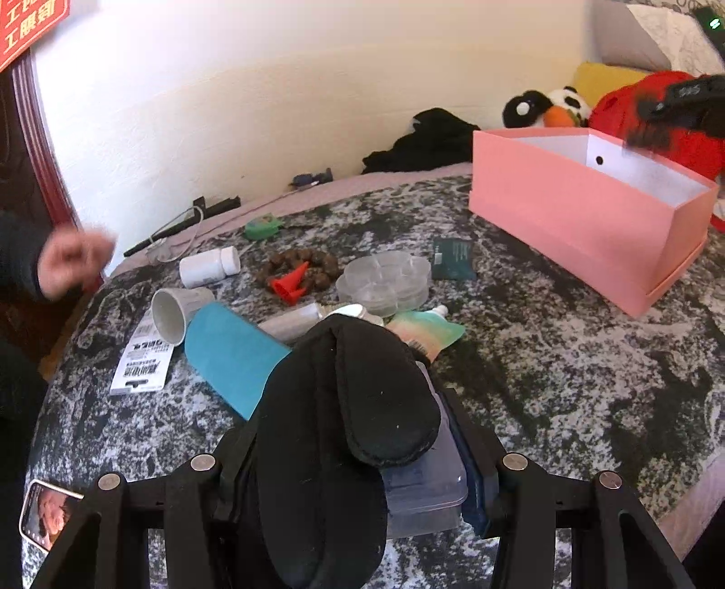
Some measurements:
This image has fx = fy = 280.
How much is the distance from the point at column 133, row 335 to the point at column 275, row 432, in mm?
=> Close to 367 mm.
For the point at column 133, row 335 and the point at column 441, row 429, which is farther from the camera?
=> Probably the point at column 133, row 335.
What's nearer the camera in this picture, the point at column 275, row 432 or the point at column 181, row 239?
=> The nearer one is the point at column 275, row 432.
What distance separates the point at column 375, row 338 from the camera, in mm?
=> Somewhere near 100 mm.
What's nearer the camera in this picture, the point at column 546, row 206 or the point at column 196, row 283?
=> The point at column 546, row 206.
